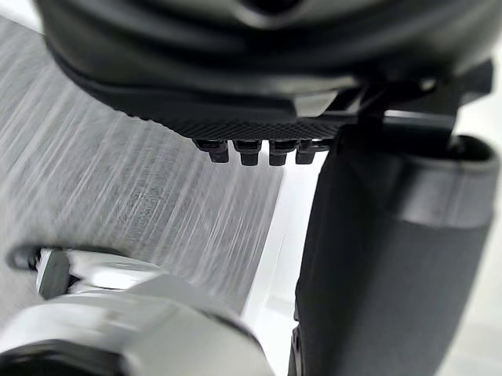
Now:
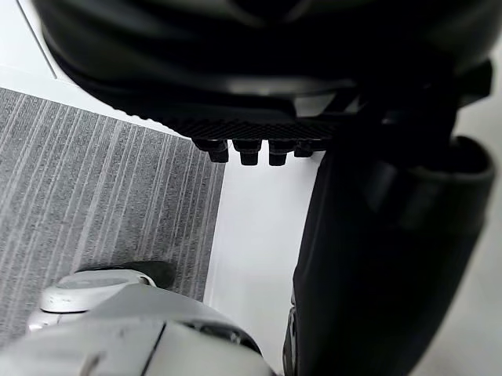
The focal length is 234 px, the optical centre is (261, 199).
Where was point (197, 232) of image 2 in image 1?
[256, 228]
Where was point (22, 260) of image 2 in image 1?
[123, 223]
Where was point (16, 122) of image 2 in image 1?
hidden
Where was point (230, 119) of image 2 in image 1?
on the gripper
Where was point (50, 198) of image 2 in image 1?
[154, 175]
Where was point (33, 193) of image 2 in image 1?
[141, 168]
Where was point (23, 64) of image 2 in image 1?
hidden
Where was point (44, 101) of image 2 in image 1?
hidden
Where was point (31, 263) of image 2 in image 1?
[131, 227]
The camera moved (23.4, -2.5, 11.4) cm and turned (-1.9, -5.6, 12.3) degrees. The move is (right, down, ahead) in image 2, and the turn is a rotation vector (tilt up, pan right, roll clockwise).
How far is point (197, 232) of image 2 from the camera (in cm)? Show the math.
In image 1: (256, 228)
Lens distortion: small
Without the rotation = (256, 228) rotated by (1.9, 5.6, -12.3) degrees = (284, 218)
Shift in x = 284 - 197 = 87 px
Pixels from centre = 284 - 261 = 23 px
Depth = (focal length * move right - pixels from centre * move ahead) / shift = (234 * 23.4 - 23 * 11.4) / 87 = (5475.6 - 262.2) / 87 = 5213.4 / 87 = 59.9 cm
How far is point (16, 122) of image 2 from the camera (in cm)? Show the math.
In image 1: hidden, so can't triangulate
Depth by eye ~ 51.4 cm
